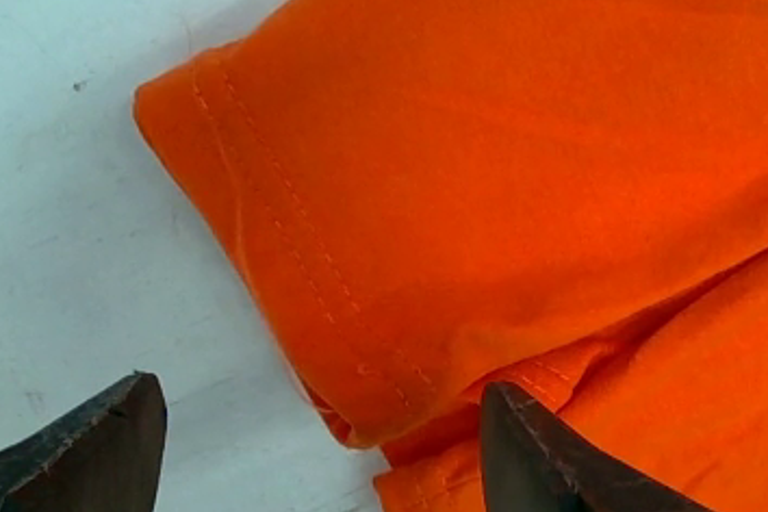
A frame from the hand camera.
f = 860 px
(1) What's the left-right separation from the fingertips to the orange cloth near <671, 133>? No need to be exact.
Solution: Right by 74 mm
(2) What's the remaining forward stroke to the orange cloth near <671, 133>? No need to be exact.
Solution: About 62 mm
